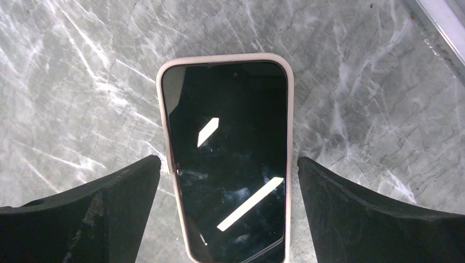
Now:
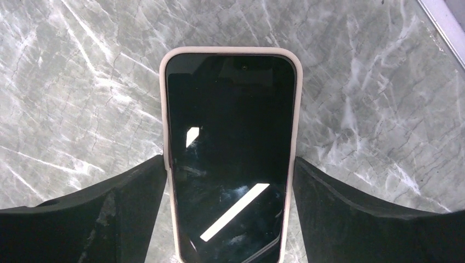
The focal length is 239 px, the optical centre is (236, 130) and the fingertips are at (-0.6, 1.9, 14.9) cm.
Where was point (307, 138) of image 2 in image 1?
[295, 142]
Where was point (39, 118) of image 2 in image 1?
[49, 118]
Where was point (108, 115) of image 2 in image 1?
[108, 116]
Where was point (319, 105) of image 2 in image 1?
[307, 110]
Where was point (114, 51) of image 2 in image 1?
[110, 58]
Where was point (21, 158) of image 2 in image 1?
[35, 153]
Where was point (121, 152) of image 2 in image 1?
[120, 151]
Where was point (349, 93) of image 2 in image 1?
[337, 99]
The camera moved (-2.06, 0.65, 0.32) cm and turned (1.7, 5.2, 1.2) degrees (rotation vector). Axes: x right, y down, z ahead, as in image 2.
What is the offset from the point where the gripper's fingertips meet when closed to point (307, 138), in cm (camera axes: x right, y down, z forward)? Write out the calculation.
Match in image 1: (295, 142)
Lens distortion: small
With the camera's turn undone = (295, 142) rotated by (-1.7, -5.2, -1.2) degrees = (273, 148)
Disparity in x = 273 - 307 = -34 px
Pixels from centre = 273 - 236 = 37 px
Depth = (focal length * move right - pixels from centre * move ahead) / disparity = (239 * (-2.06) - 37 * 0.32) / (-34) = (-492.34 - 11.84) / (-34) = -504.18 / (-34) = 14.8 cm
Right of the camera = (x - centre x) * depth / focal length = (307 - 236) * 14.8 / 239 = 4.4 cm
Down from the camera = (y - centre y) * depth / focal length = (138 - 130) * 14.8 / 239 = 0.5 cm
Offset = (right, down, depth) - fingertips = (4.4, 0.5, 14.8) - (-0.6, 1.9, 14.9) = (5.0, -1.4, -0.1) cm
Is that point where the fingertips would close? maybe
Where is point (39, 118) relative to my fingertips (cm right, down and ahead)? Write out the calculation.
Match in image 1: (49, 118)
Lens distortion: small
With the camera's turn undone = (49, 118) rotated by (-1.7, -5.2, -1.2) degrees = (11, 129)
Disparity in x = 11 - 39 = -28 px
Pixels from centre = 11 - 236 = -225 px
Depth = (focal length * move right - pixels from centre * move ahead) / disparity = (239 * (-2.06) - (-225) * 0.32) / (-28) = (-492.34 - (-72)) / (-28) = -420.34 / (-28) = 15.0 cm
Right of the camera ≈ -12.6 cm
Down from the camera ≈ -0.8 cm
Offset = (right, down, depth) - fingertips = (-12.6, -0.8, 15.0) - (-0.6, 1.9, 14.9) = (-12.0, -2.7, 0.1) cm
Is that point where the fingertips would close? no
